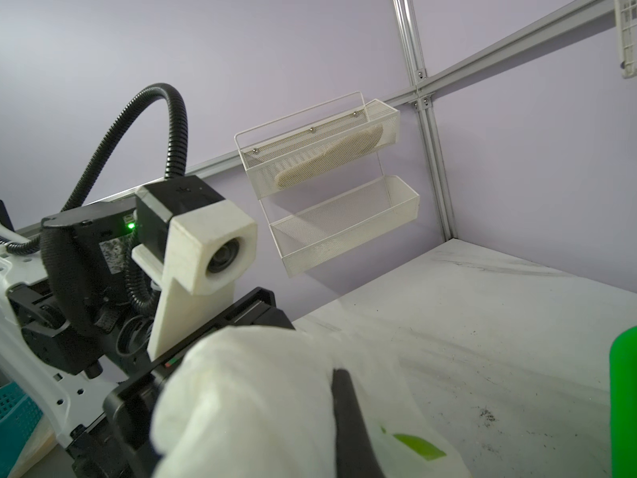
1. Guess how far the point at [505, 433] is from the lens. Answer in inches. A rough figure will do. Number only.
12
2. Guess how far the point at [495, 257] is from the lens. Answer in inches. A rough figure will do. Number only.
24
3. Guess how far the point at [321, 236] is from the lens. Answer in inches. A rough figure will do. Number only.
26
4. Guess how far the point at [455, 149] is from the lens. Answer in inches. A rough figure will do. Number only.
26
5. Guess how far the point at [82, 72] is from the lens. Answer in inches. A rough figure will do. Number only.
21
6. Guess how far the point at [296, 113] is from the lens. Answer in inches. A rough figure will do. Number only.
24
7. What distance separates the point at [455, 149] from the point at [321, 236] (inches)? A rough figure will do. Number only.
15
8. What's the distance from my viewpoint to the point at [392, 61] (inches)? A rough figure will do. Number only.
26
